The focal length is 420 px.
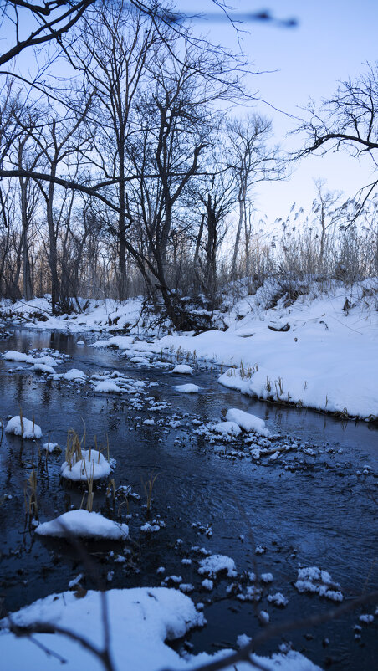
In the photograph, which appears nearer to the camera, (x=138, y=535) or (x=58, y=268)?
(x=138, y=535)

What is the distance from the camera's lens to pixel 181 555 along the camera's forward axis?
2.18 metres

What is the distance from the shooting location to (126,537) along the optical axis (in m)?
2.27

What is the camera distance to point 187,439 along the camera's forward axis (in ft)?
12.9

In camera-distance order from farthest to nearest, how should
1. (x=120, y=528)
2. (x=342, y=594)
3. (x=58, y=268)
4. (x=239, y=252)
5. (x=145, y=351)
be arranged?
(x=58, y=268)
(x=239, y=252)
(x=145, y=351)
(x=120, y=528)
(x=342, y=594)

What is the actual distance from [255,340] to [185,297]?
15.9 feet

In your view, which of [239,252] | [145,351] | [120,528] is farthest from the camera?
[239,252]

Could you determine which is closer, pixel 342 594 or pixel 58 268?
pixel 342 594

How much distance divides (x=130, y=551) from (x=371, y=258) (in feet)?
30.1

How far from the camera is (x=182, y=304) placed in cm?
1188

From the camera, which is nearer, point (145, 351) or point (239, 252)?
point (145, 351)

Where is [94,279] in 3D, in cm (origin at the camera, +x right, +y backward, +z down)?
(-614, -2734, -368)

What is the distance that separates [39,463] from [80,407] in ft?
5.34

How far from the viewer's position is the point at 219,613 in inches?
70.6

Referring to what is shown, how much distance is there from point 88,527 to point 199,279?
1198 centimetres

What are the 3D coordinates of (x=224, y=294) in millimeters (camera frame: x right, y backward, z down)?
(1156, -13625, -1319)

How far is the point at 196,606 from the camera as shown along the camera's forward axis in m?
1.81

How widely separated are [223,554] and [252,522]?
14.1 inches

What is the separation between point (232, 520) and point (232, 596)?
0.65 meters

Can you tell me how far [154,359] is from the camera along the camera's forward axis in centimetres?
858

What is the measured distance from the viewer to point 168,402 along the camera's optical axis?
521 cm

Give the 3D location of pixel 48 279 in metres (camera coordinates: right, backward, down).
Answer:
(-11.94, -35.50, -4.71)

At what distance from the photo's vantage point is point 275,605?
186 cm
